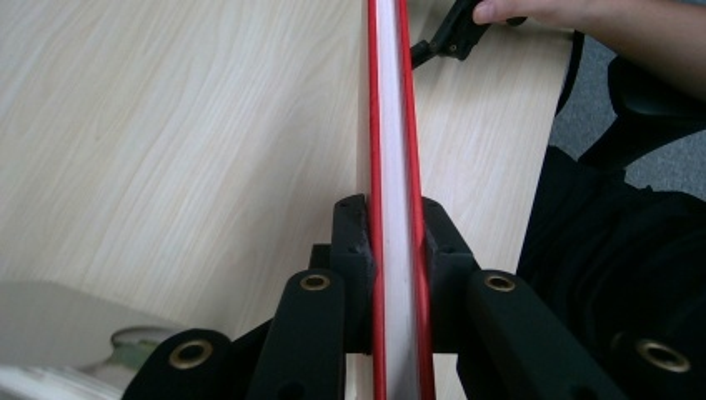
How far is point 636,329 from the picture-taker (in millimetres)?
332

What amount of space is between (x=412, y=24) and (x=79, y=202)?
1.235ft

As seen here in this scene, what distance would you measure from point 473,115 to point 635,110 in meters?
0.20

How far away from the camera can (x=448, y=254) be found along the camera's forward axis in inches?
3.04

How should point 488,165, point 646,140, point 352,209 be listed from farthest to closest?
point 646,140, point 488,165, point 352,209

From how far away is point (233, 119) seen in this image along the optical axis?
1.174ft

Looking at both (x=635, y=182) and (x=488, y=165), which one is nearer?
(x=488, y=165)

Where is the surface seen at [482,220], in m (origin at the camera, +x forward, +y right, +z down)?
(0.348, 0.124, 0.020)

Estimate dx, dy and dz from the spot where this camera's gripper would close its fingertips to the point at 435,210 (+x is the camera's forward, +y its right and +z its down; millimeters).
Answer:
(-16, 13, -5)

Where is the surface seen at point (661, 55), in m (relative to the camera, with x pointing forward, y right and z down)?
(0.359, 0.309, -0.144)

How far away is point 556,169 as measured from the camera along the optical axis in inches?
18.51

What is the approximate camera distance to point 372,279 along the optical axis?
3.17 inches

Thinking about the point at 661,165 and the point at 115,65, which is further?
the point at 661,165

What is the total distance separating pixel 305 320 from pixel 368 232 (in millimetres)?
33

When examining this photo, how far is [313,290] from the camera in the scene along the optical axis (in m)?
0.07

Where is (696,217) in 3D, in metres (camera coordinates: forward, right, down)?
(0.388, 0.372, 0.019)

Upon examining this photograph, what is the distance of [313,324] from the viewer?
0.06 m

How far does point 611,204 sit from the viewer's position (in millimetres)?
429

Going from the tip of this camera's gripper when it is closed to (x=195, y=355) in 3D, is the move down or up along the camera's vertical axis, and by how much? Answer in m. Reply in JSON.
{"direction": "down", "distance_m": 0.018}

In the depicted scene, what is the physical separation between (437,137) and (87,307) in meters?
0.35

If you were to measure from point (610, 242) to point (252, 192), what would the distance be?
0.39 metres

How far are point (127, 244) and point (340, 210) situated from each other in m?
0.30

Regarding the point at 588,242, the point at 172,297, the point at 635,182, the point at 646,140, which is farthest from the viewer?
the point at 635,182

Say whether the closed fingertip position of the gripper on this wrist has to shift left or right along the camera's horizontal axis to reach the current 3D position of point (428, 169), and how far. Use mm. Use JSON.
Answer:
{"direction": "right", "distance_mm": 65}

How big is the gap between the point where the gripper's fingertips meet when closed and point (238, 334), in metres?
0.25

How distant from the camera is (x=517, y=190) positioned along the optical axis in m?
0.36

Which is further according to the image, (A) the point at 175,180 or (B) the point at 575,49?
(B) the point at 575,49
